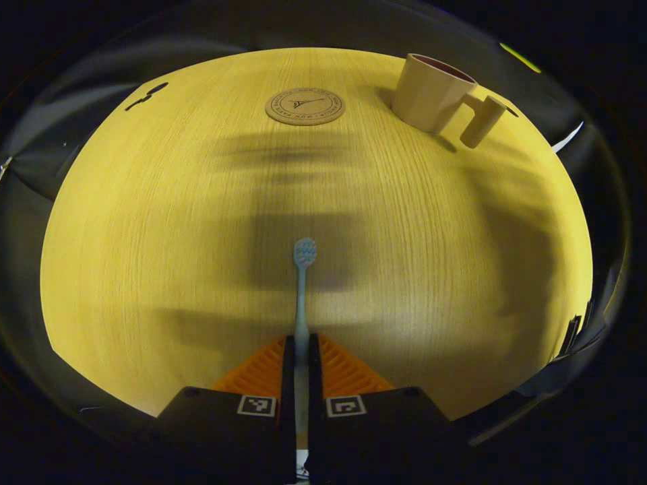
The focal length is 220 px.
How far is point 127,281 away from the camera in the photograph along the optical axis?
132 mm

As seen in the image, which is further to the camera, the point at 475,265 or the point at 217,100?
the point at 217,100

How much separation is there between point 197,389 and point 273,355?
55 millimetres

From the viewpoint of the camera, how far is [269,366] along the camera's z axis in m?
0.095

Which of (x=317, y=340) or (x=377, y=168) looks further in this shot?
(x=377, y=168)

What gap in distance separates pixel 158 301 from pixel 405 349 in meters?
0.197

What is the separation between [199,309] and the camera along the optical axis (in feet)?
0.435

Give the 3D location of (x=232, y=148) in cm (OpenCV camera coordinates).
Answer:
(-8.7, -10.5, 17.9)

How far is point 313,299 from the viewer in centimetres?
14.1

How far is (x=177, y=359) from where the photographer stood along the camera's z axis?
4.64 inches

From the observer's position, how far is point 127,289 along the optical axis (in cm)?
13.0

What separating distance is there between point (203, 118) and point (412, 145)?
9.73 inches

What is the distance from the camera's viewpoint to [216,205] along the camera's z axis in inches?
6.24

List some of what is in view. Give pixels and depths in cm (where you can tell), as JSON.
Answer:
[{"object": "wooden desktop", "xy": [156, 222], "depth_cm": 15.1}, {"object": "round brown coaster", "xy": [304, 106], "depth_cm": 19.6}, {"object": "beige cup", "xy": [430, 94]}, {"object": "pale blue toothbrush", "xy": [302, 283], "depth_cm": 14.2}]

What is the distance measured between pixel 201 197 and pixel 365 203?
0.138 m

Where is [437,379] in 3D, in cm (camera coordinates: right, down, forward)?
(9.9, 12.7, 12.6)

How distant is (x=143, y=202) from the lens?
0.157m

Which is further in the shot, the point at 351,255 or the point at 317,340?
the point at 351,255
